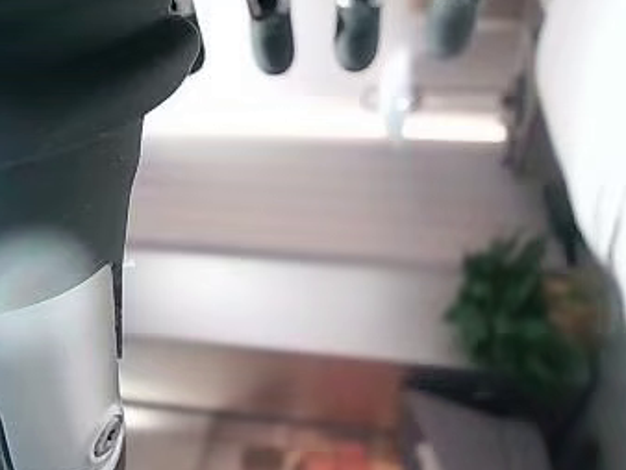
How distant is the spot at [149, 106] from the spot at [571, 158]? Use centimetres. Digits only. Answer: 131
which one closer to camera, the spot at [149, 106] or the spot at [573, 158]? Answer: spot at [149, 106]
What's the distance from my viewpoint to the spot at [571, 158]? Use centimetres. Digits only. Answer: 124
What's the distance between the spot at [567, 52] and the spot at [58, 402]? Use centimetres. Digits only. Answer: 139
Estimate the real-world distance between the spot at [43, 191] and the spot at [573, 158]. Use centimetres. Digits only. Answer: 130
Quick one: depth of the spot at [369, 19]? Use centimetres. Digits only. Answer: 19
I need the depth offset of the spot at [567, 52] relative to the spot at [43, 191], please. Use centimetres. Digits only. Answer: 122
